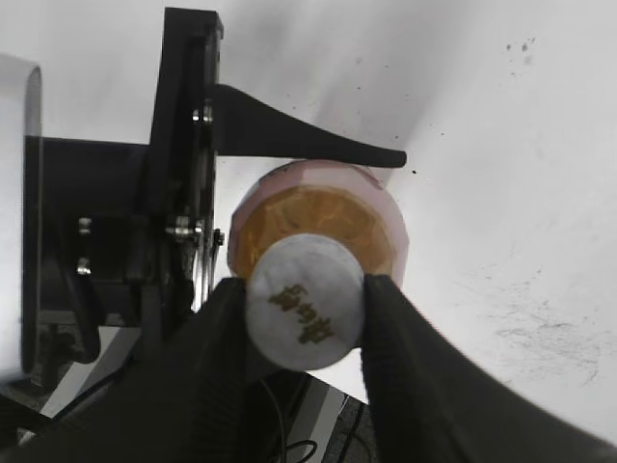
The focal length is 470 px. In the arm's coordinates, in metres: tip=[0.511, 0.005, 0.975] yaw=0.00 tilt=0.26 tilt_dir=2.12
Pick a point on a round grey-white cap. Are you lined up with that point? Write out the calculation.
Round grey-white cap: at (306, 302)
Going straight down, the gripper lands at: (306, 312)
Gap right in the image: about 0.002 m
Gap up in the image: about 0.009 m
Image right, in the arm's axes = (cos(yaw), sin(yaw)) = (cos(0.00), sin(0.00)) = (1.000, 0.000)
Image up, in the arm's axes = (-sin(yaw), cos(yaw)) = (0.000, 1.000)
Move = gap right * image right + gap up * image up = 0.002 * (1.000, 0.000) + 0.009 * (0.000, 1.000) = (0.002, 0.009) m
Target = tip + move = (0.511, 0.005) + (0.002, 0.009) = (0.513, 0.014) m
Distance to move = sqrt(0.002^2 + 0.009^2) = 0.009 m
Lined up (within 0.02 m)? 0.009 < 0.02, so yes
